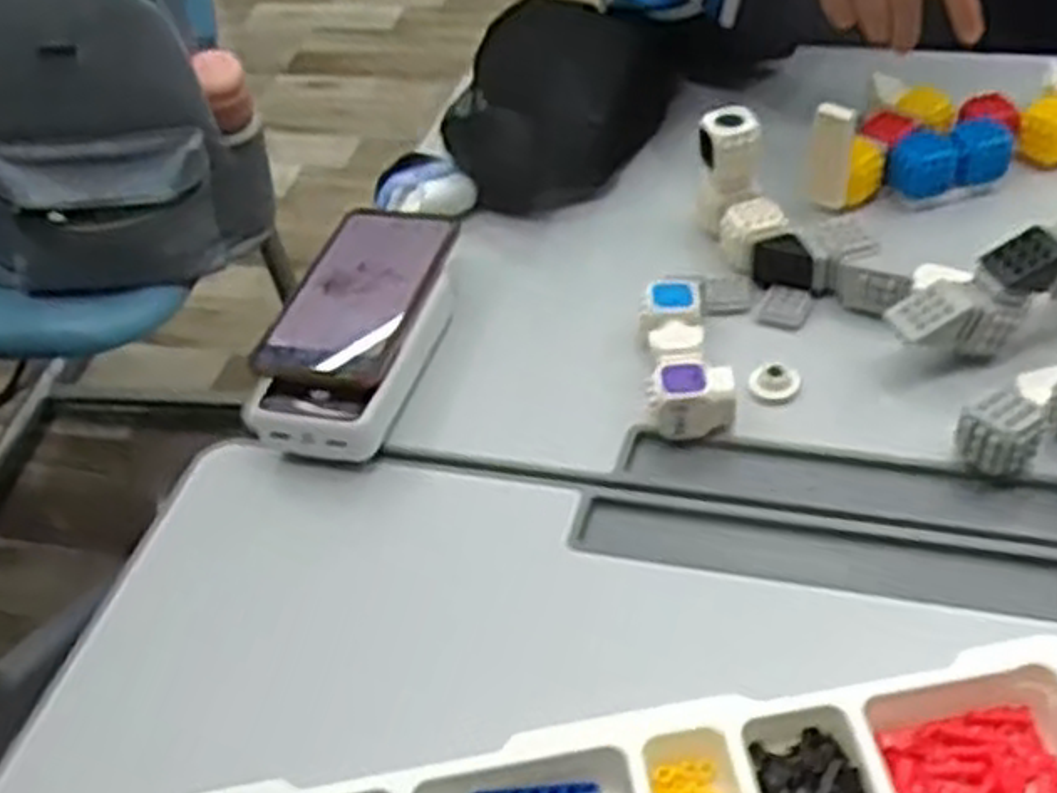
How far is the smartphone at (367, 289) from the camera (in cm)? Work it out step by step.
Edge pixels: (405, 214), (305, 387)
Real span across the line of sight: about 11.6 cm
Span in pixels = sqrt((405 - 305)^2 + (387 - 214)^2) = 200 px
Focal length: about 1150 px
Depth = focal length * real span / span in pixels = 1150 * 11.6 / 200 = 66.7 cm
